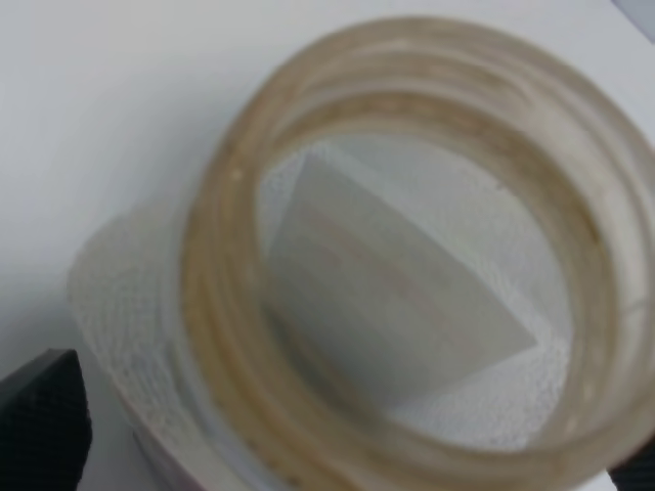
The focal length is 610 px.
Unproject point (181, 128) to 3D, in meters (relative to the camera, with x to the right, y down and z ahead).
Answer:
(-0.048, -0.040, 0.205)

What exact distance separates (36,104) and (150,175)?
44 mm

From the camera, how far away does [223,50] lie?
0.744 ft

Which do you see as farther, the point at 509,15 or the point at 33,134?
the point at 509,15

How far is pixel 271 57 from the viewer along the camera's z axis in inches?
9.07

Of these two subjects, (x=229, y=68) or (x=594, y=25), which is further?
(x=594, y=25)

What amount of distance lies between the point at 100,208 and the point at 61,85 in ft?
0.161

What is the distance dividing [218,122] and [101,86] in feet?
0.129

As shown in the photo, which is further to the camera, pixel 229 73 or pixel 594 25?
pixel 594 25

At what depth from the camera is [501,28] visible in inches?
10.79

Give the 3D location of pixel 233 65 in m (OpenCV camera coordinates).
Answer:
(-0.033, -0.066, 0.224)

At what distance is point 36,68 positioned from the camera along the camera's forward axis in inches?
8.04

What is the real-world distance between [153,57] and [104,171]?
0.052 metres

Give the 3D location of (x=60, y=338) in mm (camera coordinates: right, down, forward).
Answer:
(-70, 23, 164)

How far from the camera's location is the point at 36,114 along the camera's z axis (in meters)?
0.196

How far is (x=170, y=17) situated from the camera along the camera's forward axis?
230mm

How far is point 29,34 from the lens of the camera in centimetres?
21.0

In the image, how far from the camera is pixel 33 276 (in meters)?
0.170

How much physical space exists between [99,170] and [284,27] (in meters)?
0.095

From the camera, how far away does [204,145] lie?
20.4cm

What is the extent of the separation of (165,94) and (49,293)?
0.080 metres
